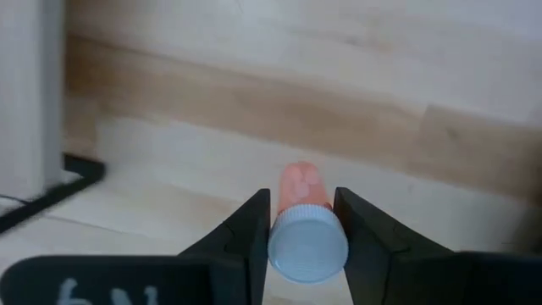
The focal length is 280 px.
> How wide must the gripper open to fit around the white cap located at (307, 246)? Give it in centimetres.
roughly 2.5 cm
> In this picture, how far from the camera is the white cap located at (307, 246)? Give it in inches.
roughly 3.4 in
